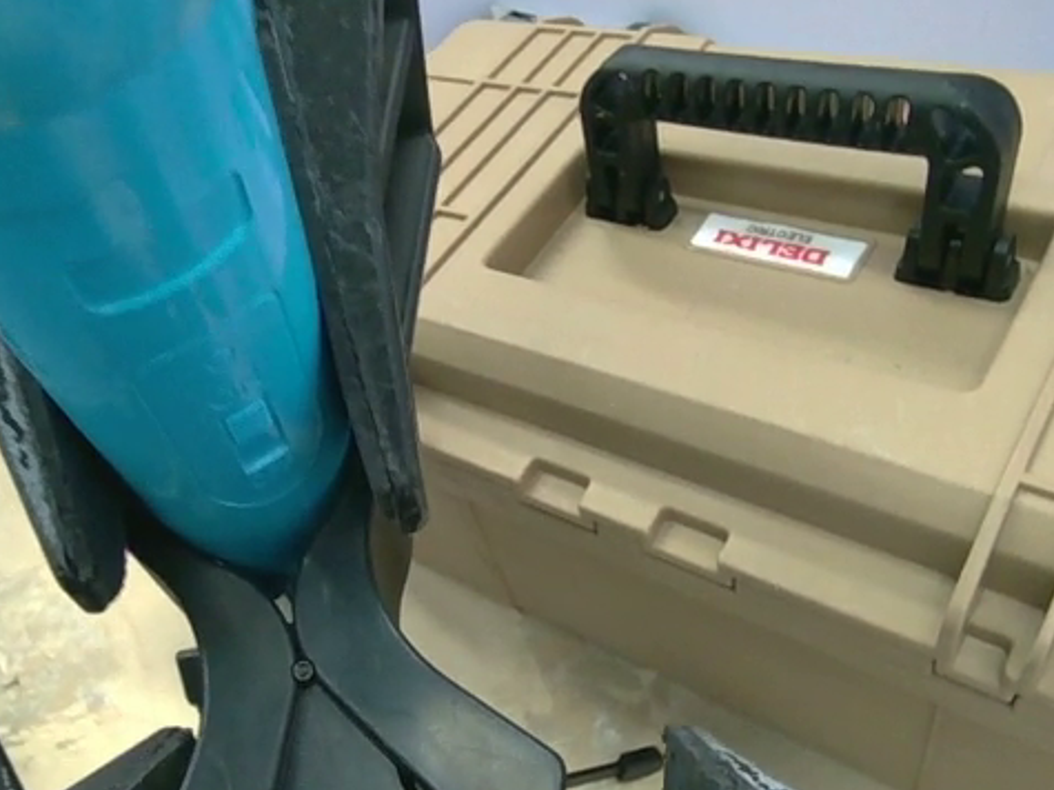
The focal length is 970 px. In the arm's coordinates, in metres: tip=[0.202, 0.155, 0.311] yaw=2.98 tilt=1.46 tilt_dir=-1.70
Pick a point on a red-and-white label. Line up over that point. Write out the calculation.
Red-and-white label: pixel (771, 242)
Going straight down, the gripper lands at: (420, 624)
Error right in the picture ~ 0.091 m
Error up in the picture ~ 0.190 m
Picture right, in the arm's axes = (cos(yaw), sin(yaw)) = (cos(2.98), sin(2.98)) = (-0.987, 0.161)
Picture up, in the arm's axes = (-sin(yaw), cos(yaw)) = (-0.161, -0.987)
Move = error right * picture right + error up * picture up = 0.091 * (-0.987, 0.161) + 0.190 * (-0.161, -0.987) = (-0.120, -0.173) m
New position = tip + move = (0.202, 0.155) + (-0.120, -0.173) = (0.082, -0.018) m
Distance to move = sqrt((-0.120)**2 + (-0.173)**2) = 0.211 m
Lined up before the move (within 0.02 m)? 0.211 >= 0.02, so no
